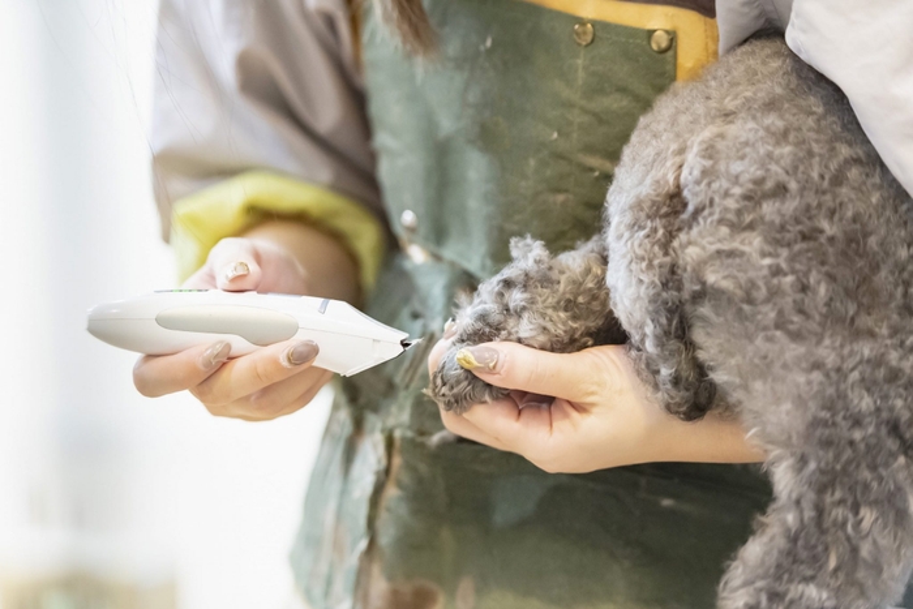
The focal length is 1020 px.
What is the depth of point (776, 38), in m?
0.443
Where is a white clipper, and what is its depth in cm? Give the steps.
Position in the image: (247, 326)
Opposite edges: (90, 313), (416, 342)
Span in the image = sqrt((416 - 90)^2 + (342 - 313)^2) = 327 px
Physical span: about 15.0 cm
Depth = focal length * physical span / span in the image = 1020 * 15.0 / 327 = 46.8 cm
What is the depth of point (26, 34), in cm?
41.3
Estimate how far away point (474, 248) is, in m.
0.578
